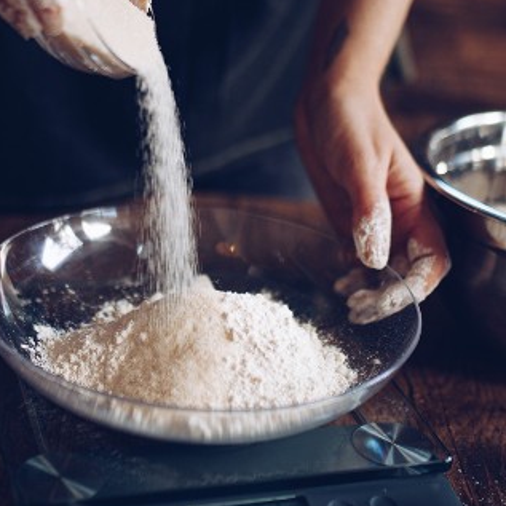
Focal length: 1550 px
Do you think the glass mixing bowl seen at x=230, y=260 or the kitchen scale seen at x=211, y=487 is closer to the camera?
kitchen scale
